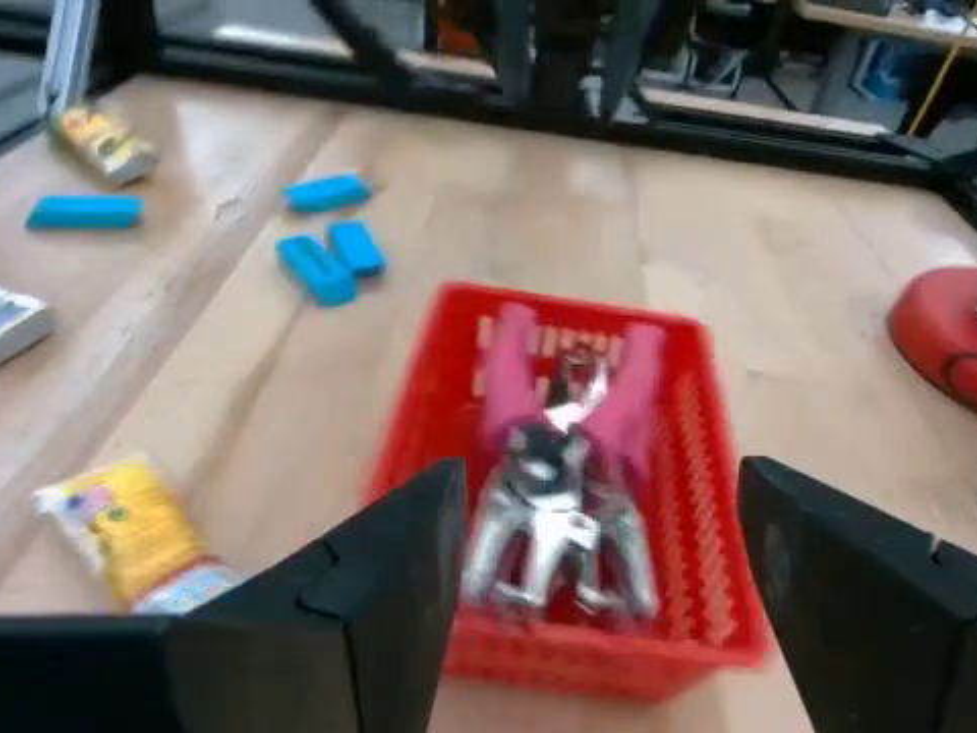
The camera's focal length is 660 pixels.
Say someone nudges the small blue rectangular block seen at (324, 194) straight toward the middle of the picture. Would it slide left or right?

right

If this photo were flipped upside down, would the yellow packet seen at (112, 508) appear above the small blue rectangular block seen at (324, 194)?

yes

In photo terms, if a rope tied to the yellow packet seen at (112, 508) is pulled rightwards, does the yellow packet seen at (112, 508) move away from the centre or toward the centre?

toward the centre

